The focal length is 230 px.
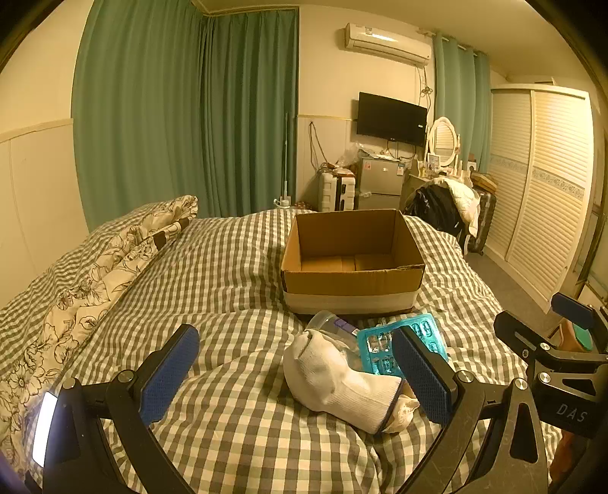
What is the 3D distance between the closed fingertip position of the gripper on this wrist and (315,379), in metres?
0.090

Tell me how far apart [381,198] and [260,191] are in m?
1.175

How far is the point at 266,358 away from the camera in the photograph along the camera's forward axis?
25.6cm

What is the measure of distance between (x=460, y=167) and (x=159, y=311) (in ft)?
9.122

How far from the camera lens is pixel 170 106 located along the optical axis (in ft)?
4.062

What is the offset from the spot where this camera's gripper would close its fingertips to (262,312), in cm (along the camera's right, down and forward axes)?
(-4.9, 4.4, 21.0)

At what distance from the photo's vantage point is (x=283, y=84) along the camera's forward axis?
177.8 centimetres

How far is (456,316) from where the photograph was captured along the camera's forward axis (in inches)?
12.02

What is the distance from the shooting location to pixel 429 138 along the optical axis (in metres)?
1.819

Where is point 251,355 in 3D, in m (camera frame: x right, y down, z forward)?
(-0.052, 0.113, 0.258)

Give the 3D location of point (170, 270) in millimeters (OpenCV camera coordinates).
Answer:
(-282, 24, 476)

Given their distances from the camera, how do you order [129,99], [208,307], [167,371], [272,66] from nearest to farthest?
[167,371]
[208,307]
[129,99]
[272,66]

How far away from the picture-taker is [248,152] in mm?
2091

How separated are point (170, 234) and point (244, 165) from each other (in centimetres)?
181.0

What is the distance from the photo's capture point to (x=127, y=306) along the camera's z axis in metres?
0.415

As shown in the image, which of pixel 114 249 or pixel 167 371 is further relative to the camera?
pixel 114 249

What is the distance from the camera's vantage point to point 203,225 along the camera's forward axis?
68.8cm

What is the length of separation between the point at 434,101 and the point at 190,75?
238.9cm

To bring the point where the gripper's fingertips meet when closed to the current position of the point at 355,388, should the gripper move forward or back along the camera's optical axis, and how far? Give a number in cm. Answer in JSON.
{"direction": "forward", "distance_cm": 5.5}

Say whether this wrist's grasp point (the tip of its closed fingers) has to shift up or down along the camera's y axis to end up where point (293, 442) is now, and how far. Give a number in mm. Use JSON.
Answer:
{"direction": "down", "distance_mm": 117}

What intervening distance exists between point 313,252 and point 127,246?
46.2 cm

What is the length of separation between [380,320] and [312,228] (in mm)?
234

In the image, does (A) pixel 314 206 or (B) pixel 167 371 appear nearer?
(B) pixel 167 371

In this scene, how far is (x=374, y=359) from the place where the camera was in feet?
0.745

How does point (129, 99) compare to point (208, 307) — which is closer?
point (208, 307)

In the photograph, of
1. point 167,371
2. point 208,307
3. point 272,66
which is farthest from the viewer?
point 272,66

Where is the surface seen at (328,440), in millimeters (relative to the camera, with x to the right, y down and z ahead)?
(30, 160, 160)
